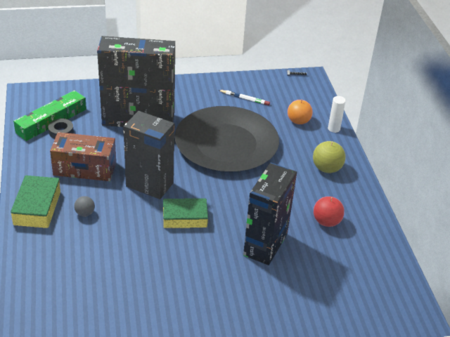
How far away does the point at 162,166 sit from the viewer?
5.286 ft

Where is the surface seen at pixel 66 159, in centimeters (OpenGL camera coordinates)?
(-34.6, 1.9, -167.0)

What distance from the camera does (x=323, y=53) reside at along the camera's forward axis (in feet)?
12.714

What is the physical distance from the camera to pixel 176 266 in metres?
1.523

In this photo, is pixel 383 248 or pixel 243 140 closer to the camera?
pixel 383 248

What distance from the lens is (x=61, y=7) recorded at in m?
3.545

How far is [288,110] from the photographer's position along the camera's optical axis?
1.878 meters

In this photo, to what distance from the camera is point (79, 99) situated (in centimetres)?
186.2

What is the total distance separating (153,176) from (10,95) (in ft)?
1.724

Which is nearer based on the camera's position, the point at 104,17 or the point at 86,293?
the point at 86,293

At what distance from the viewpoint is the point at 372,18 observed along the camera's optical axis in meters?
4.172

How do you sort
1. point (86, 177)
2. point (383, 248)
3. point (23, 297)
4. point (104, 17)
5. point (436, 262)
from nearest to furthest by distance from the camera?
point (23, 297)
point (383, 248)
point (86, 177)
point (436, 262)
point (104, 17)

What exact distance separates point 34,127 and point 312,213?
67.5 cm

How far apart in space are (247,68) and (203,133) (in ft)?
6.373

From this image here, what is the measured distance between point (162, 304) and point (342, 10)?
308.7cm

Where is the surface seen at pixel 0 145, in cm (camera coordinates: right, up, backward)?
(-93.7, 9.5, -319.6)

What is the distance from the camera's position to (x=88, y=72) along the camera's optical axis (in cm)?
363.5
